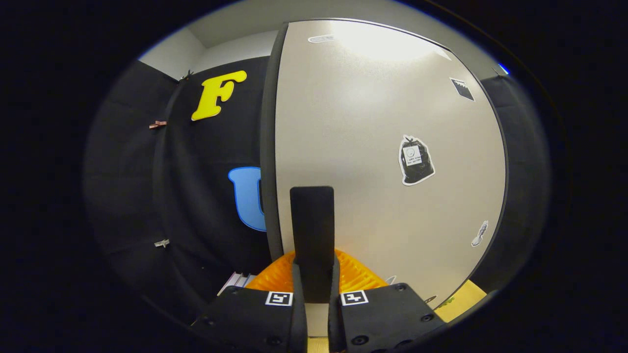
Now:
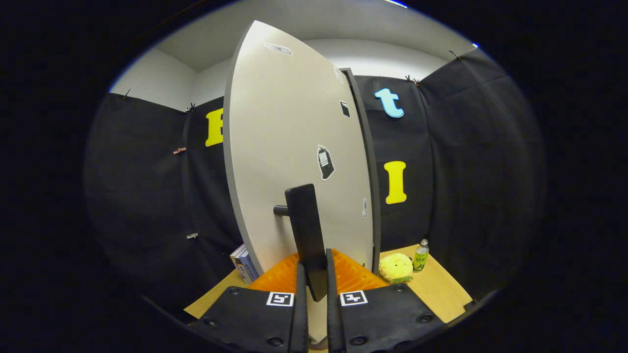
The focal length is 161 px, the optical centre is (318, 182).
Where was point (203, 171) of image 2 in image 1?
[182, 154]
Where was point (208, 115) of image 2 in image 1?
[205, 83]
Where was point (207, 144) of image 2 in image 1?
[193, 117]
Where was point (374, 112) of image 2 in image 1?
hidden
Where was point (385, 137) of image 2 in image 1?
hidden
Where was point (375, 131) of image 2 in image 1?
hidden
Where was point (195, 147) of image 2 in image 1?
[178, 122]
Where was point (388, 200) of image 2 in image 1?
hidden
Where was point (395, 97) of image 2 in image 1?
hidden
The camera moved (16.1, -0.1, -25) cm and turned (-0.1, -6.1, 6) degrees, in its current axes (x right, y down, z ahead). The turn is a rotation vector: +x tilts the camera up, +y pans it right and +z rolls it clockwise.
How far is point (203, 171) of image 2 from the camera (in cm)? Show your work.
Match in image 1: (182, 154)
Lens distortion: too large to triangulate
Depth by eye ≈ 85.6 cm
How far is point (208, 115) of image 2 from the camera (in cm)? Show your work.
Match in image 1: (205, 83)
Lens distortion: too large to triangulate
Depth by eye ≈ 84.7 cm
